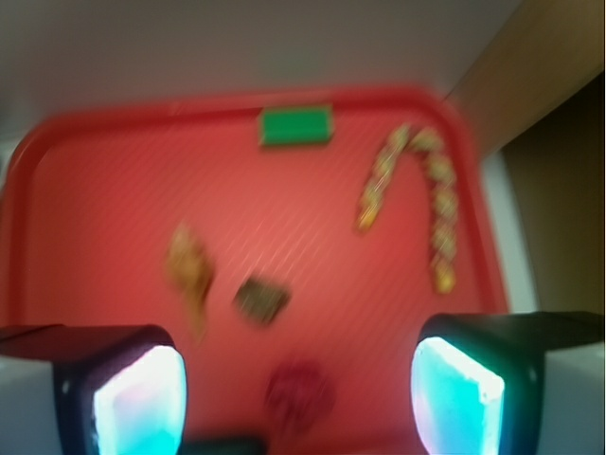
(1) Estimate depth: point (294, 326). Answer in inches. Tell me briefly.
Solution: Measured from the camera, point (294, 326) is 9.8 in away.
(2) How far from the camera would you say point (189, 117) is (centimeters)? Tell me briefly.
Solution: The estimated depth of point (189, 117) from the camera is 27.6 cm.
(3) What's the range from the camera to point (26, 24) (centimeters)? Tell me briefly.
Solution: From the viewpoint of this photo, point (26, 24) is 18.5 cm away.
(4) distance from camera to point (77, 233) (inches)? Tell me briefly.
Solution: Measured from the camera, point (77, 233) is 10.1 in away.
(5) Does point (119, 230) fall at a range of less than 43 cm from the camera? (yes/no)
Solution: yes
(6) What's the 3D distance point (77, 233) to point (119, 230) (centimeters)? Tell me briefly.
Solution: Measured point to point, point (77, 233) and point (119, 230) are 3.7 cm apart.
